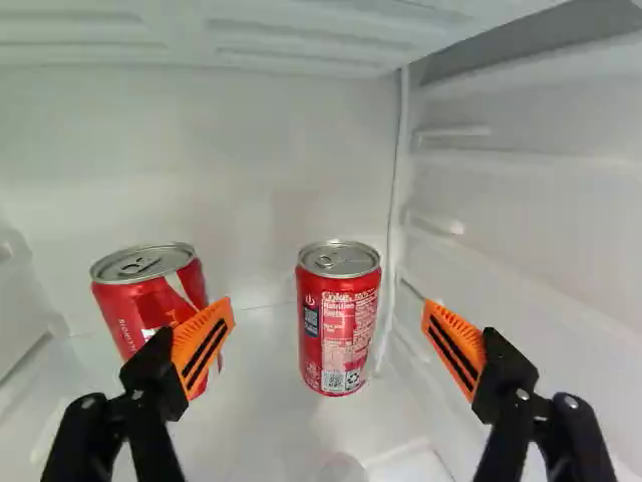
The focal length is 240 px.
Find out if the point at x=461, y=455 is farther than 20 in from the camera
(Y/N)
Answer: N
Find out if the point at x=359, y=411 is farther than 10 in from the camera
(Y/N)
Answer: Y
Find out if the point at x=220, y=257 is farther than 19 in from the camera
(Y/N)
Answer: N
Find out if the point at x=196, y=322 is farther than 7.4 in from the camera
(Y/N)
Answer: N
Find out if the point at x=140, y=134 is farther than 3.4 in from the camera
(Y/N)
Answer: Y
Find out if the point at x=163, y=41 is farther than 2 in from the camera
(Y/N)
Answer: Y
